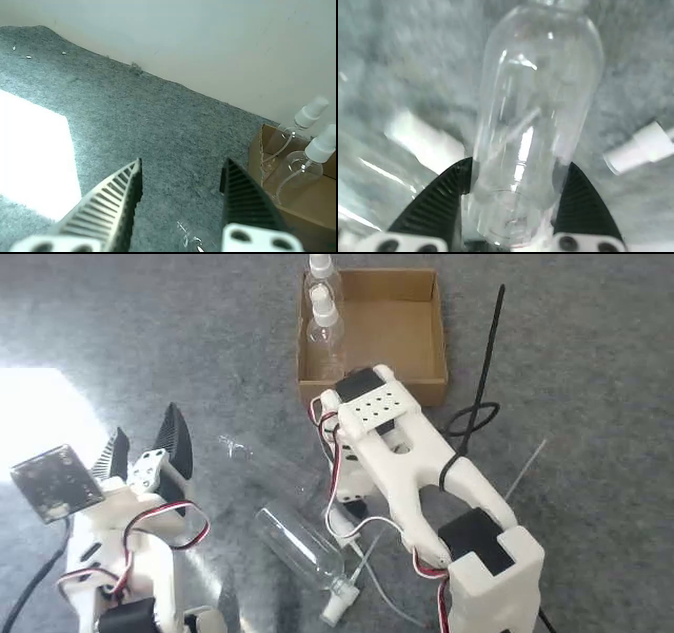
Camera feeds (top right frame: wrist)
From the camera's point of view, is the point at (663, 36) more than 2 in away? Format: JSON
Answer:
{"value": true}
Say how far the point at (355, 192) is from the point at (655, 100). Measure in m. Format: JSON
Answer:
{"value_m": 0.227}
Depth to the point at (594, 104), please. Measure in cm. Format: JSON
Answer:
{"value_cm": 14.8}
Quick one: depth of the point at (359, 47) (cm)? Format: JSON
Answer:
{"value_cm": 11.8}
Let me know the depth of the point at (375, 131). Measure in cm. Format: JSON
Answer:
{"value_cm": 14.9}
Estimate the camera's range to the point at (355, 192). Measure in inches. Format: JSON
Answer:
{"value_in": 7.3}
